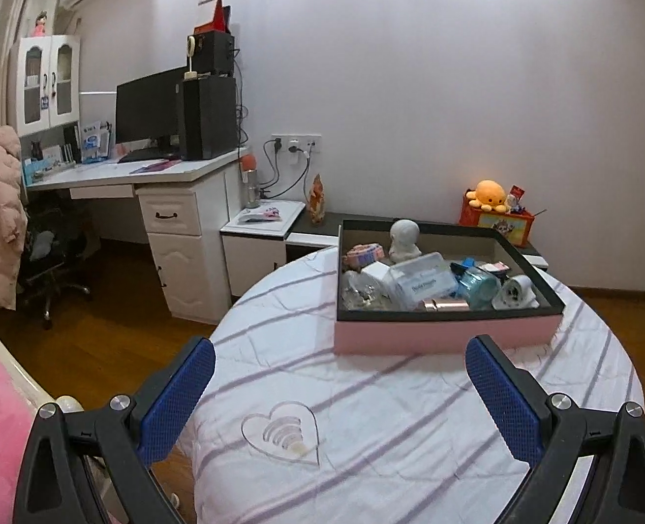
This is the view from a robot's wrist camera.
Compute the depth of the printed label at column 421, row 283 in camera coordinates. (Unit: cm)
35.4 cm.
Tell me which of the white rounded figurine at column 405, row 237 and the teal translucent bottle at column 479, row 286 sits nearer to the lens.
The teal translucent bottle.
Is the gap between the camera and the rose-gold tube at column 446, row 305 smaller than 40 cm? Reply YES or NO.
YES.
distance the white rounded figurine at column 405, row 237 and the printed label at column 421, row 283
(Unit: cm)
11.2 cm.
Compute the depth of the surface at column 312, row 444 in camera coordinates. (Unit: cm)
21.7 cm.
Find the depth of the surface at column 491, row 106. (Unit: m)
1.140 m.
